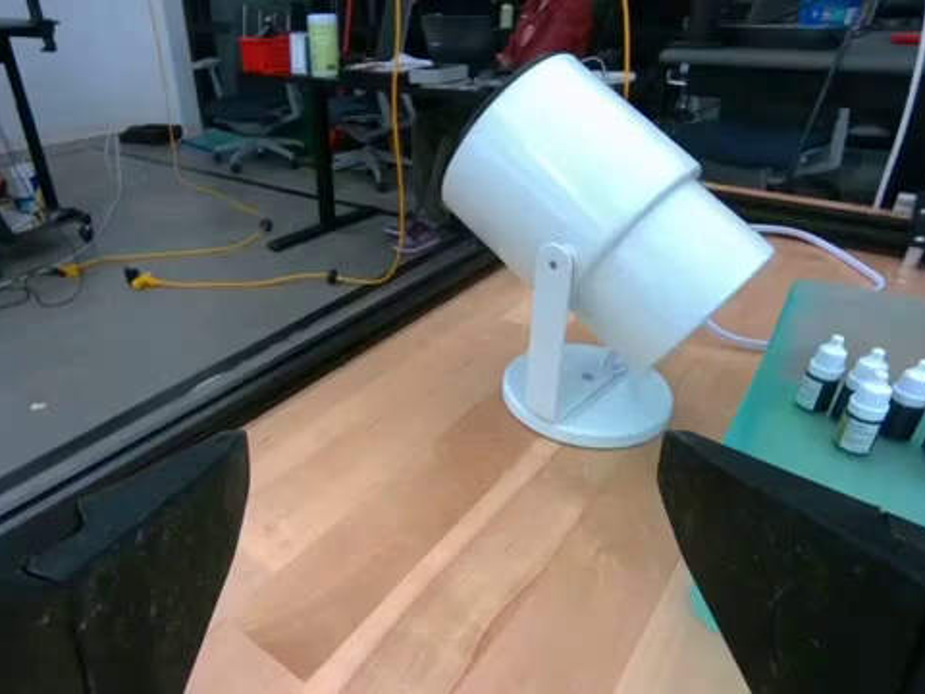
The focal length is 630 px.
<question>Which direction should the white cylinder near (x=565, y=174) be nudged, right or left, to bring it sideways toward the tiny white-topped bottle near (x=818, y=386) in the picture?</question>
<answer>Right</answer>
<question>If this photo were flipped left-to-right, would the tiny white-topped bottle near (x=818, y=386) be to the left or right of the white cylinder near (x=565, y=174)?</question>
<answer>Left</answer>
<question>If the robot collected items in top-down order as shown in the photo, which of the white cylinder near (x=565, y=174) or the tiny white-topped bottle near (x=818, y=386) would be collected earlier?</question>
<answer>The white cylinder</answer>
